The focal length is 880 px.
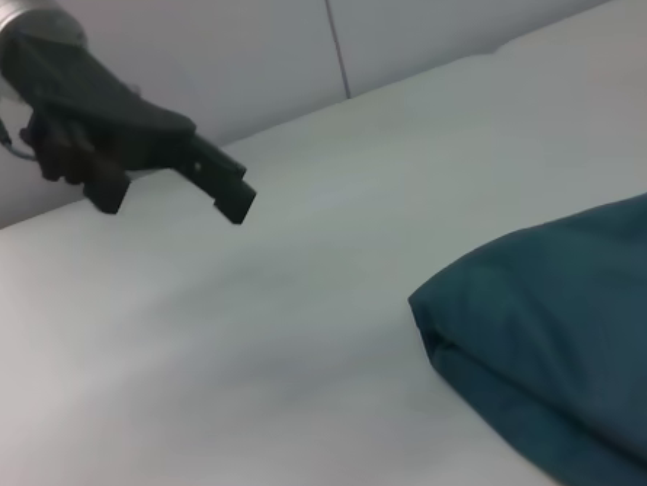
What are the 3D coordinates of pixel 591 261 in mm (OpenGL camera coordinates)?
(166, -11, -551)

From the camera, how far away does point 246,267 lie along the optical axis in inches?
26.01

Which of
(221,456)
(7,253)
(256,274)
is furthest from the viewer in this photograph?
(7,253)

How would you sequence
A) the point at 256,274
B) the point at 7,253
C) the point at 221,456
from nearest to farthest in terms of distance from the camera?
the point at 221,456 → the point at 256,274 → the point at 7,253

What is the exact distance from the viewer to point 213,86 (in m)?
0.876

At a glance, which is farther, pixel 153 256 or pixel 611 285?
pixel 153 256

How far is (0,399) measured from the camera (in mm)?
584

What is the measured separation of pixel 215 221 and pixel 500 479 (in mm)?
391

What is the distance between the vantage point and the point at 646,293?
507 mm

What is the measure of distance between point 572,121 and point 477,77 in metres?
0.174

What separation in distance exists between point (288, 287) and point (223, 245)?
0.342 feet

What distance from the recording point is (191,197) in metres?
0.807

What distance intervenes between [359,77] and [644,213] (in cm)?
41.0

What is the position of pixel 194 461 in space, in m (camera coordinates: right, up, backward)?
(-0.070, -0.118, -0.482)

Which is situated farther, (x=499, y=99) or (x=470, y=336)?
(x=499, y=99)

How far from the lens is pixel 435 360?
508mm

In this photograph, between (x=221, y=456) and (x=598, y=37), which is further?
(x=598, y=37)

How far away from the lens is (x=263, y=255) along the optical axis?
670 millimetres

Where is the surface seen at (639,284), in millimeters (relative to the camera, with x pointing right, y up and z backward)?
(183, -24, -516)

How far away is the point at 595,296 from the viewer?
51.8cm

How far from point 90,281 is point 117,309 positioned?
0.065 meters

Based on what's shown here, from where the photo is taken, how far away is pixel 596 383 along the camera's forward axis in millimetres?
454

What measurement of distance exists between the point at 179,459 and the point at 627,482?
0.755 ft
